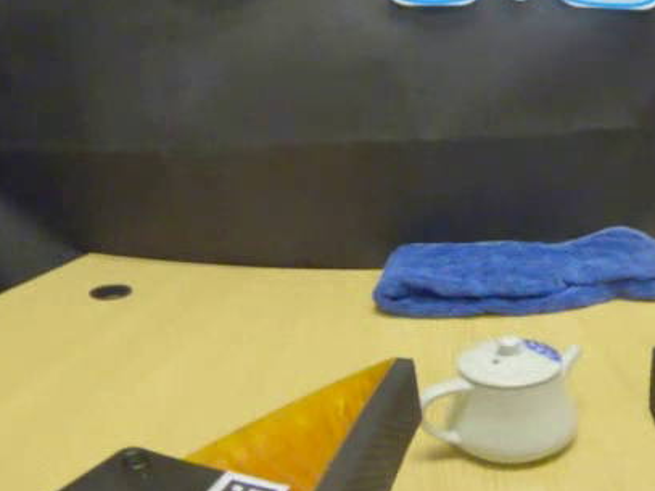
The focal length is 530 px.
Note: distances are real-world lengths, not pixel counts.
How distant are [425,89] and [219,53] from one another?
0.947 feet

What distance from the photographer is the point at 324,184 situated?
2.228 ft

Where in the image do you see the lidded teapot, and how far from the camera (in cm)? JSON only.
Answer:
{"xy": [507, 400], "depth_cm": 27.4}

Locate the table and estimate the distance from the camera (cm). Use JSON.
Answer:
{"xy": [140, 351], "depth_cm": 47.7}

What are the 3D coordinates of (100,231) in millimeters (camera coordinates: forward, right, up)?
(777, -371, 5)

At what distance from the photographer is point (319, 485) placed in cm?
9.8

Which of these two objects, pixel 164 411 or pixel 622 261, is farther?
pixel 622 261

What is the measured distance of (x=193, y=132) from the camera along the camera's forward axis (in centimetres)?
69.0

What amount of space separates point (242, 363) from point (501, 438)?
0.25 metres

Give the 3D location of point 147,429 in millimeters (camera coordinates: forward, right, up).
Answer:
(350, -147, -157)

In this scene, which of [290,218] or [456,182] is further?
[290,218]

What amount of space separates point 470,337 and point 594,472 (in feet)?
0.74

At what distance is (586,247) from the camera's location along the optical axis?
596 mm

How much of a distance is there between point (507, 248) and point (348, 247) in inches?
8.38

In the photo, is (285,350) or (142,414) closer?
(142,414)

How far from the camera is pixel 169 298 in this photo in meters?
0.62

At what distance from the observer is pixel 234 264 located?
0.75 meters

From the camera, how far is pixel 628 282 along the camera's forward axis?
49.0 cm

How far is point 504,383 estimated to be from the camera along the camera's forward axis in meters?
0.27
